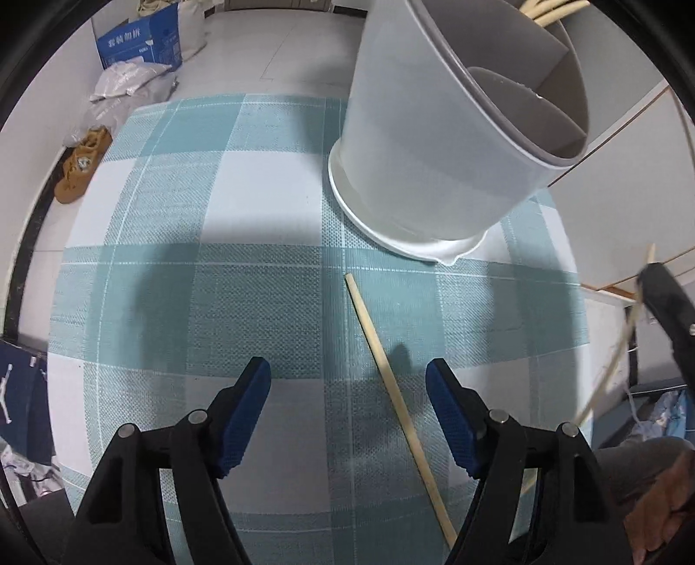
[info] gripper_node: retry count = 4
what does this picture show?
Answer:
a black two-fingered gripper is over a checked cloth with a thin wooden stick lying on it and a pale plastic holder nearby.
Which is nearer to the camera, would you say: the checked tablecloth at (261,209) or the grey utensil holder at (435,131)?
Answer:
The grey utensil holder.
I want to know how far the spot at (210,202) is from the camera. [meters]
Answer:
0.142 metres.
I want to know how far the spot at (477,156) is from the camera. [meters]
Answer:
0.073 metres.
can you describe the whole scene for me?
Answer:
a small table covered in a teal and white checked cloth has a thin wooden stick and a greyish white holder with more sticks in it. a black gripper with blue pads reaches in from the bottom, and a hand is partly visible at the lower right. the floor behind has pale tiles, with a blue box, some plastic bags and a brown shoe off to the left.
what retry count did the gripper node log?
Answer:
it logged a retry count of 4.
